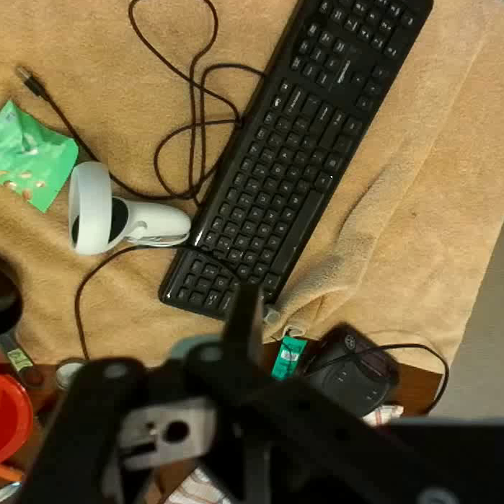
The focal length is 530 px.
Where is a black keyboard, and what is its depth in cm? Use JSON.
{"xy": [299, 151], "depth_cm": 60.9}
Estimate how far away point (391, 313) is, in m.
0.765
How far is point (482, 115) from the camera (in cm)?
68.2
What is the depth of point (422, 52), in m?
0.621
